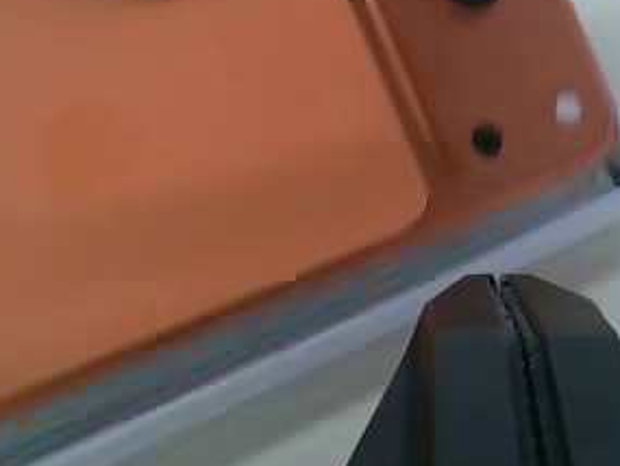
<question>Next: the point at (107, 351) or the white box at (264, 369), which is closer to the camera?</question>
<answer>The point at (107, 351).</answer>
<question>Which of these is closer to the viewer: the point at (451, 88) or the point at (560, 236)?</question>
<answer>The point at (451, 88).</answer>
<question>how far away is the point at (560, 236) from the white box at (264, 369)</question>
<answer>7.6 centimetres.</answer>
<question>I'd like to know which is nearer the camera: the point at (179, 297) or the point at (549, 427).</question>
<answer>The point at (549, 427).</answer>
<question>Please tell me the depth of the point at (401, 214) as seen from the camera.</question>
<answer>15.6 centimetres.</answer>
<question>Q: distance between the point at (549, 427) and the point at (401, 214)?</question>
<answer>9.3 centimetres.</answer>
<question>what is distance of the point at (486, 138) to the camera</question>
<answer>16.6 centimetres.</answer>
